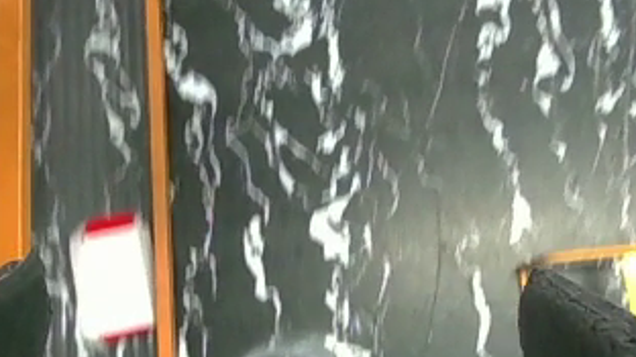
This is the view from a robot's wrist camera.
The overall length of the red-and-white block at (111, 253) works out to 7.9 centimetres.
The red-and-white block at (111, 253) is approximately 5.3 centimetres in width.
